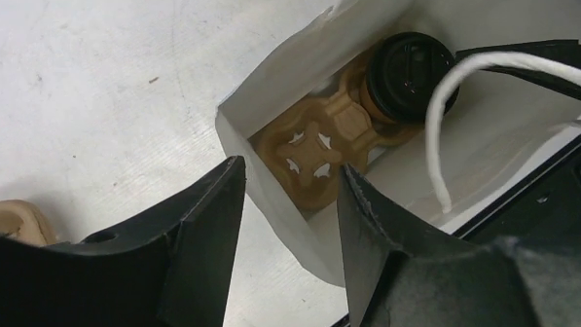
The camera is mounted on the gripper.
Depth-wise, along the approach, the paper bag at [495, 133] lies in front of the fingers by 7.7 centimeters.
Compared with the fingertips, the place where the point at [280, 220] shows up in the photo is lower.
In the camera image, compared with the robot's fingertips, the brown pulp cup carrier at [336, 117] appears higher.
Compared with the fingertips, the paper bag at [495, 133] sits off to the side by 13.3 centimeters to the right.
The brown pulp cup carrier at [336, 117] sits 26.7 centimeters from the gripper's fingertips.
